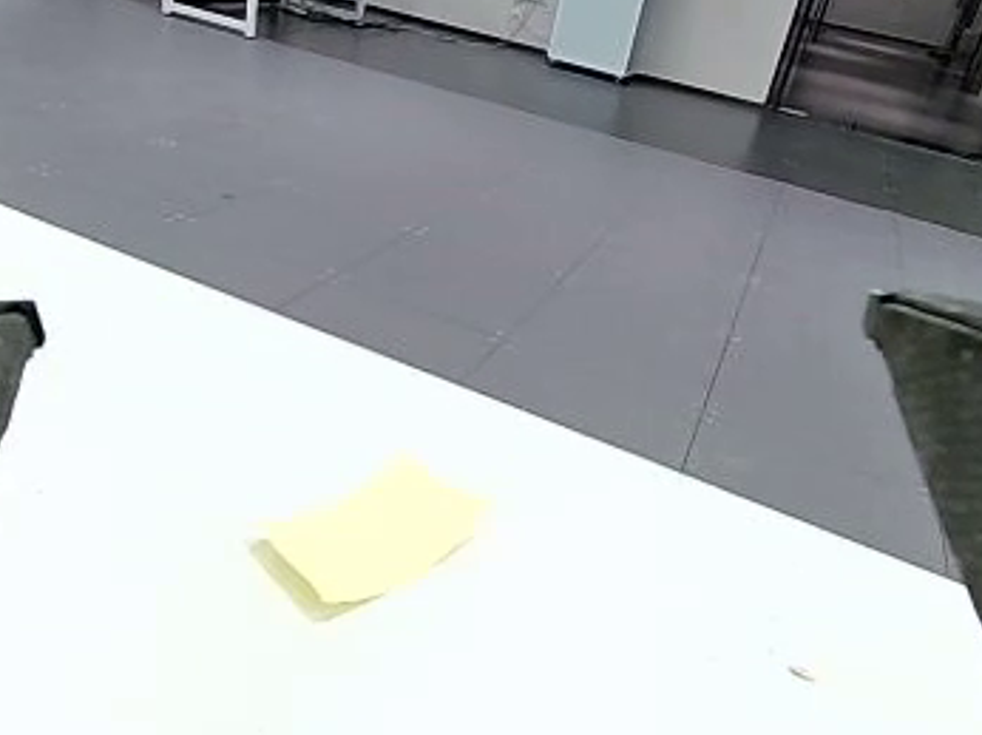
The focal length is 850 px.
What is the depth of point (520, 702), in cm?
28.6
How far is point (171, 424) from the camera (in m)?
0.385
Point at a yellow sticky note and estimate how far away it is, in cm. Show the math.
Position in the image: (378, 537)
Endpoints: (300, 575), (459, 492)
Size in the image = √((459 - 300)² + (575 - 492)²) = 179 px
Actual size ≈ 7.5 cm
Depth = focal length × actual size / size in the image = 850 × 7.5 / 179 = 35.6 cm
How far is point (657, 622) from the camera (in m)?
0.331
